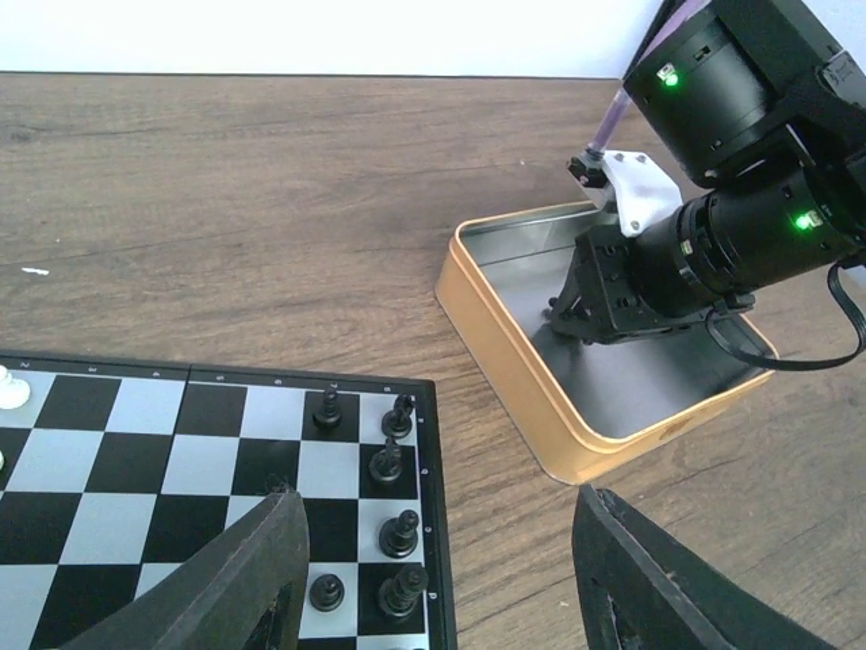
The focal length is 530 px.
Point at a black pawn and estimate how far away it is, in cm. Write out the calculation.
Position in the image: (326, 592)
Edge pixels: (327, 574), (327, 611)
Apparent span = 611 - 574 = 37 px
Physical span ≈ 1.6 cm
Depth = focal length × physical span / apparent span = 530 × 1.6 / 37 = 22.9 cm
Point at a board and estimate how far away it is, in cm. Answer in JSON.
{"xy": [137, 459], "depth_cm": 25.8}
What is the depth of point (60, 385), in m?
0.27
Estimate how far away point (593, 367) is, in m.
0.39
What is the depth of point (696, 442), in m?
0.37
